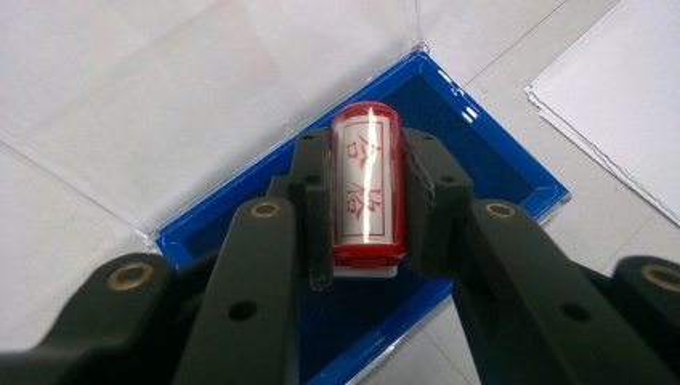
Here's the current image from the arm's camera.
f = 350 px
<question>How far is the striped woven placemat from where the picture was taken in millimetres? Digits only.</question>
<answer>striped woven placemat not visible</answer>
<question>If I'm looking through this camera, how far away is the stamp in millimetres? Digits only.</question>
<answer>100</answer>
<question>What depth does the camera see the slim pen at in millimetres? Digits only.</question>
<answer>not in the image</answer>
